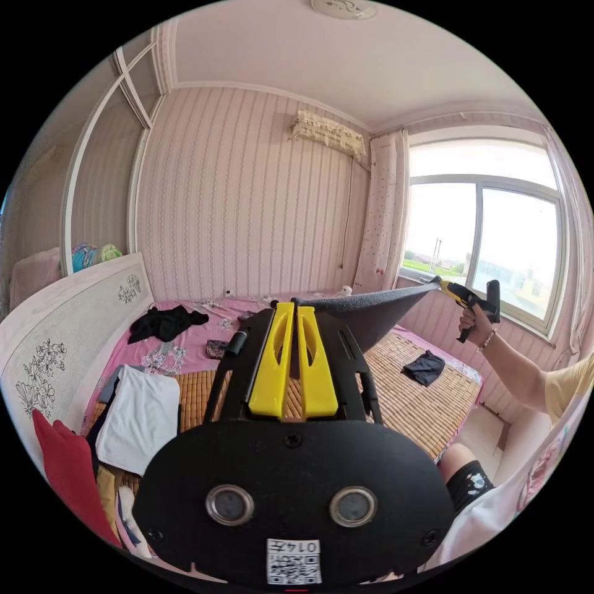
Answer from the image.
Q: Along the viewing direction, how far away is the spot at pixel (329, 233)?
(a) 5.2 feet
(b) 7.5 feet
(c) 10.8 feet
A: b
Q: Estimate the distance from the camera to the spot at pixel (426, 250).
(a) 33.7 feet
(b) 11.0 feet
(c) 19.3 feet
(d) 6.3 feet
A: d
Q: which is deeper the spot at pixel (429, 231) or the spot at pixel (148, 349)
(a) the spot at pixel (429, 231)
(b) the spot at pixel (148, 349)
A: a
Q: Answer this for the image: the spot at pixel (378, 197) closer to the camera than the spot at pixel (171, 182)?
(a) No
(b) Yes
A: a
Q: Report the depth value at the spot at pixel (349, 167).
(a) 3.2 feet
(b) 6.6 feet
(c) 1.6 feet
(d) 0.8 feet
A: b
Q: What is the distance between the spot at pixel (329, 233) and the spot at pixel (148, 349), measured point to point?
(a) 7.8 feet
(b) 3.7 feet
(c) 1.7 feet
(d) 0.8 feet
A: a
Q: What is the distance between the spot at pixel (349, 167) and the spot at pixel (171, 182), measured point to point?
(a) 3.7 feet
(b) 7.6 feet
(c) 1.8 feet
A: b
